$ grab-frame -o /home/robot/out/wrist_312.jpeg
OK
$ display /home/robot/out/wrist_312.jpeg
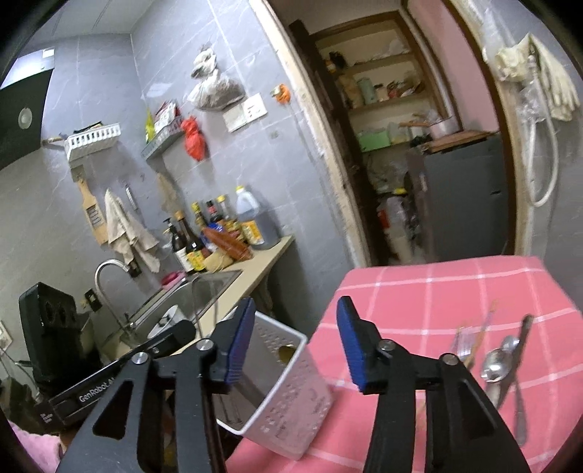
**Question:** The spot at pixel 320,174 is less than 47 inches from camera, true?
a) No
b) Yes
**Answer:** b)

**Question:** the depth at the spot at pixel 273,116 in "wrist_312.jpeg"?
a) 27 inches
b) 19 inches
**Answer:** a)

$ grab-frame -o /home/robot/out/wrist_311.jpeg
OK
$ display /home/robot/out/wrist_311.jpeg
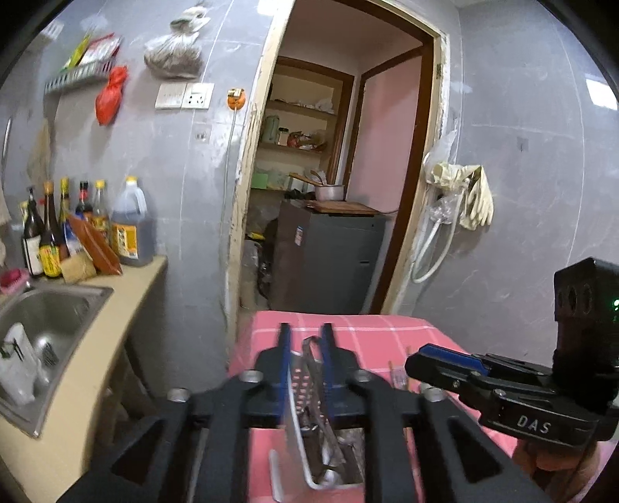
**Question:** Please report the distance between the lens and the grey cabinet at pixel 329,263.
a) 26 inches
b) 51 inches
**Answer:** b)

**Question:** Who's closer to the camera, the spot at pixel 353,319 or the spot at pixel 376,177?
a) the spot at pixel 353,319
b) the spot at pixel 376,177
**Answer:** a)

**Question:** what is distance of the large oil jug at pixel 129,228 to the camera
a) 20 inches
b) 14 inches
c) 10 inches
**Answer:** a)

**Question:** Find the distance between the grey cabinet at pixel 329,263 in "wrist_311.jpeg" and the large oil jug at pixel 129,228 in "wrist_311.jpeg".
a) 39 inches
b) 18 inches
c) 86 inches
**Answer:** a)

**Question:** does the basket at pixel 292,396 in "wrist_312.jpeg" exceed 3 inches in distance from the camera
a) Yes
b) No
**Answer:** a)

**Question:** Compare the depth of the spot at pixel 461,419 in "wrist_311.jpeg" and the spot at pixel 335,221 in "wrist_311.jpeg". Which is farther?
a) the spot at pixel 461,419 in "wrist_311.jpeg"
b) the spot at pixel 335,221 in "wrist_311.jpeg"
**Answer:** b)

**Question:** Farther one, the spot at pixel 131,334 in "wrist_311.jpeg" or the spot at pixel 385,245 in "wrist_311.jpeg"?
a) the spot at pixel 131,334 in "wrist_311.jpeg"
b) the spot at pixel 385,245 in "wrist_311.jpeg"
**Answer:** b)

